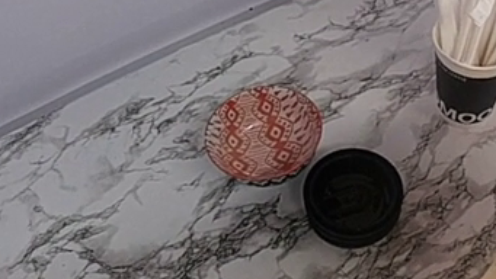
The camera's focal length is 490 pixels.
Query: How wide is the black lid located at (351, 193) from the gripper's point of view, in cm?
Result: about 8.7 centimeters
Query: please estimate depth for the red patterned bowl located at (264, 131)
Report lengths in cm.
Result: about 53.4 centimeters
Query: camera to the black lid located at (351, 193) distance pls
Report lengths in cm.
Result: about 44.5 centimeters
